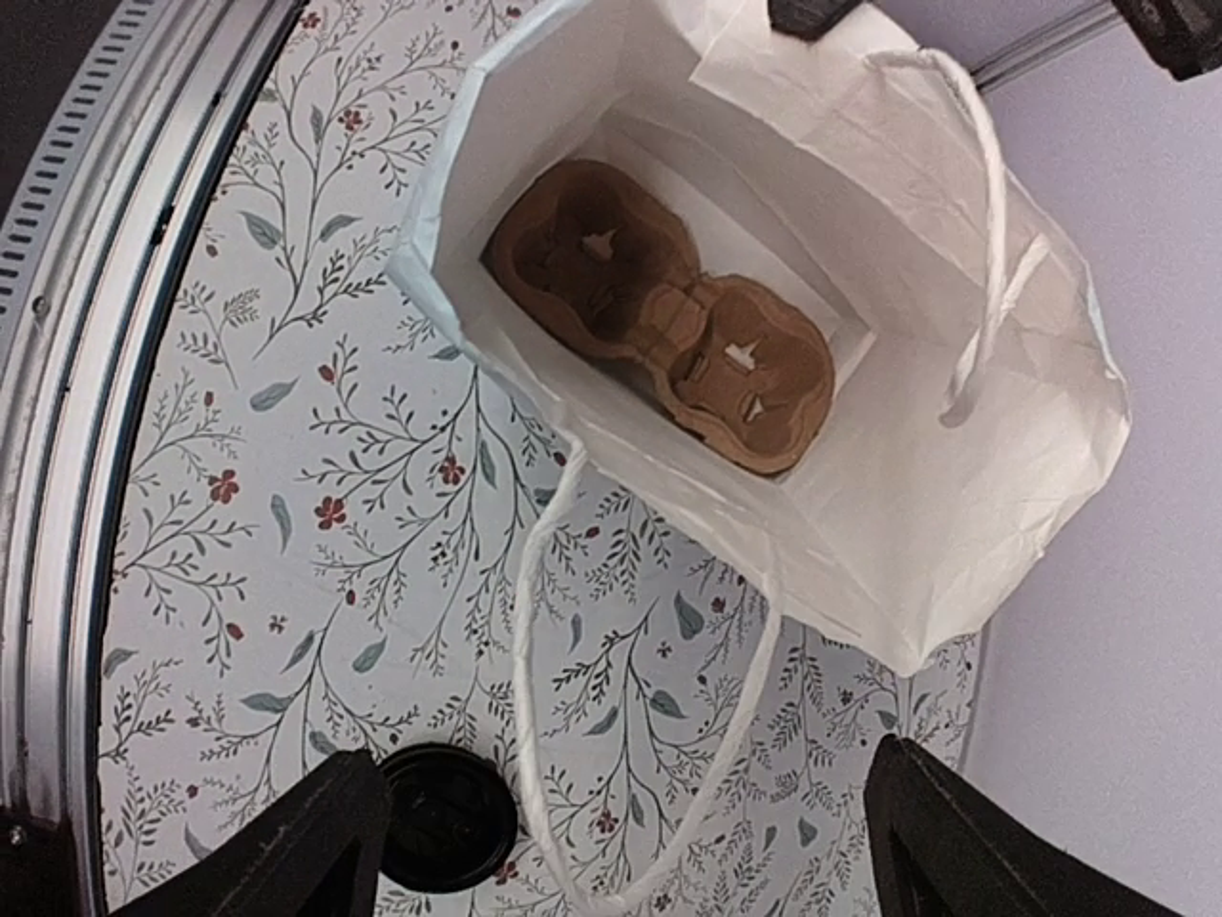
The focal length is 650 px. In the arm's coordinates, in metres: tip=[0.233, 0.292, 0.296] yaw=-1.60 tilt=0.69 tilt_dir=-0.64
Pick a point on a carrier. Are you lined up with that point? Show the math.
Carrier: pixel (661, 316)
Where the gripper would land if it went straight down: (406, 600)
Error right in the picture ≈ 0.086 m
Error up in the picture ≈ 0.128 m
Picture right, in the arm's axes = (cos(yaw), sin(yaw)) = (cos(-1.60), sin(-1.60)) = (-0.029, -1.000)
Picture up, in the arm's axes = (-sin(yaw), cos(yaw)) = (1.000, -0.029)
Move = error right · picture right + error up · picture up = 0.086 · (-0.029, -1.000) + 0.128 · (1.000, -0.029) = (0.126, -0.090) m
New position = tip + move = (0.233, 0.292) + (0.126, -0.090) = (0.359, 0.202) m
Length of the move = √(0.126² + (-0.090)²) = 0.155 m
Lined up (within 0.02 m)? 0.155 ≥ 0.02, so no
